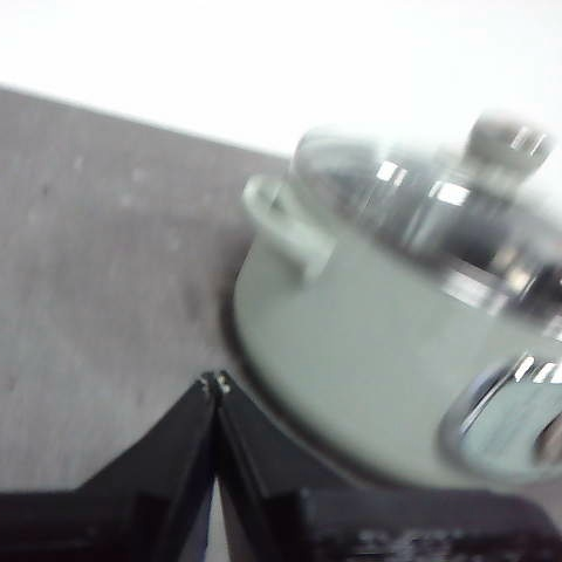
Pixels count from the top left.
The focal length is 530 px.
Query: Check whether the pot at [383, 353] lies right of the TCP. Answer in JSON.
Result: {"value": true}
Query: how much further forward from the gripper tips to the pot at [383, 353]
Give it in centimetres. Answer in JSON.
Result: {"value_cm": 13.3}
